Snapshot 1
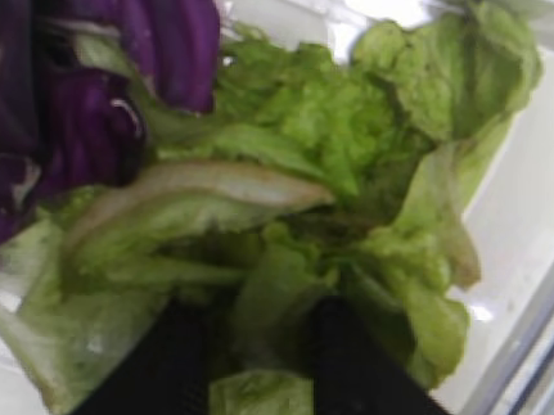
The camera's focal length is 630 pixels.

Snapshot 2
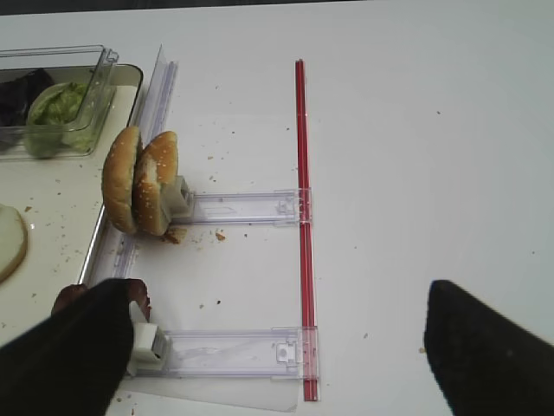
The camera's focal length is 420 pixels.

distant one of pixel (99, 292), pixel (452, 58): pixel (452, 58)
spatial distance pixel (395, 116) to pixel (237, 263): 25 cm
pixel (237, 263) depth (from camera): 37 cm
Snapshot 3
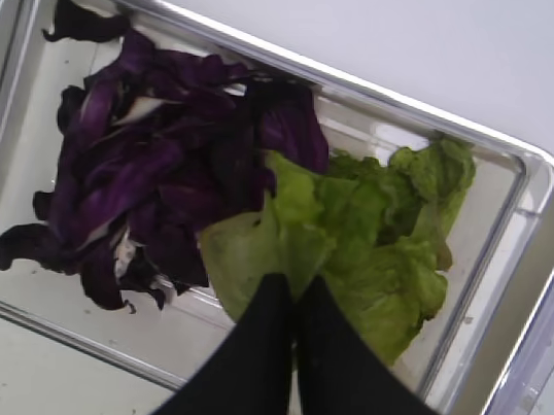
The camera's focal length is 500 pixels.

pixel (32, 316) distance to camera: 26 cm
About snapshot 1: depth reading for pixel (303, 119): 12 cm
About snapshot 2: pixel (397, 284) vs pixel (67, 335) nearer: pixel (67, 335)
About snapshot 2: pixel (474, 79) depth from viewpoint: 51 cm
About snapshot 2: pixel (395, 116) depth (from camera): 48 cm
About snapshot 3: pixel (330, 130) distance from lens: 22 cm
